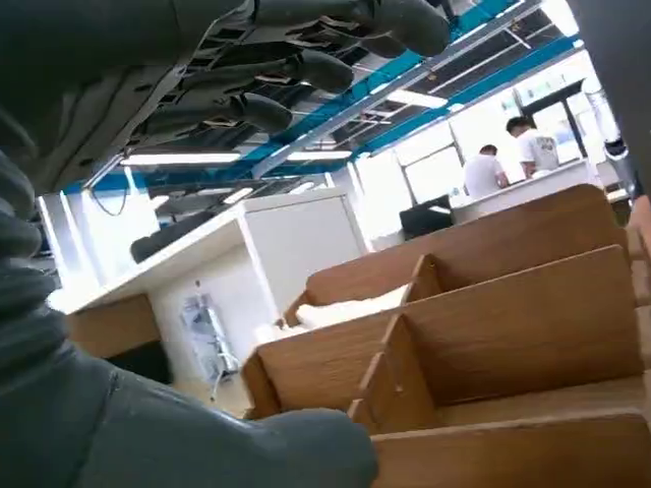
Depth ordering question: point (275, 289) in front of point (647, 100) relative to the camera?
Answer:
Nope
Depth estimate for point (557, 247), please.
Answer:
About 22 cm from the camera.
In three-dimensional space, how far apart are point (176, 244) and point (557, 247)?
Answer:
The distance is about 55 cm.
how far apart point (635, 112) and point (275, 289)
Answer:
Estimated: 40 cm.
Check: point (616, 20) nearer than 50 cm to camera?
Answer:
Yep
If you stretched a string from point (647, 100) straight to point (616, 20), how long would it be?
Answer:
It's about 5 cm.
